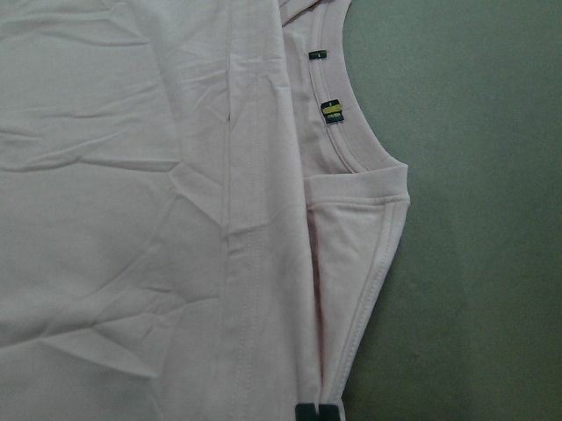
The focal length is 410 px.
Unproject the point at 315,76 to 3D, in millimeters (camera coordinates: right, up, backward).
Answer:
(23, 91, -277)

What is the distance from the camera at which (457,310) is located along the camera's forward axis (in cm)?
20.8

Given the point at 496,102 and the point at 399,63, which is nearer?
the point at 496,102

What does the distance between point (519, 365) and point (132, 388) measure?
194 mm

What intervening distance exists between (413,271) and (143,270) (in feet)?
0.499

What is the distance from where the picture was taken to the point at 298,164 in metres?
0.243

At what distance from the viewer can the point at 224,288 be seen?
0.226m

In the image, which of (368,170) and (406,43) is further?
(406,43)

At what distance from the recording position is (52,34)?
0.330m

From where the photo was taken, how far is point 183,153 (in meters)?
0.264

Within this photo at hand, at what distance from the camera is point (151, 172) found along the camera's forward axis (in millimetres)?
262

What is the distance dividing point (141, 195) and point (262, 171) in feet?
0.258

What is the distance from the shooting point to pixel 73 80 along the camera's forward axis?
1.007 feet

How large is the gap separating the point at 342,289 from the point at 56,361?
0.523 feet

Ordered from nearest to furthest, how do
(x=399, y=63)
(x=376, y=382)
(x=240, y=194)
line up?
(x=376, y=382)
(x=240, y=194)
(x=399, y=63)

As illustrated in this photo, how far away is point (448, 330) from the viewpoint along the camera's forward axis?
205mm

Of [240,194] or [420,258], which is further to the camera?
[240,194]

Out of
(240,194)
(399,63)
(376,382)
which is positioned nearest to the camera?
(376,382)

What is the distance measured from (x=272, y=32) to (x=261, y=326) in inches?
8.13

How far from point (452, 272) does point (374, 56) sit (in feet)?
0.508

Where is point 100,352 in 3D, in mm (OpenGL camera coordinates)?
(-98, -77, -219)

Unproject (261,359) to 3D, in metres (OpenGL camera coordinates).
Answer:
(-0.010, -0.075, -0.203)

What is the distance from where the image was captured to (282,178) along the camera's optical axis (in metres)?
0.239
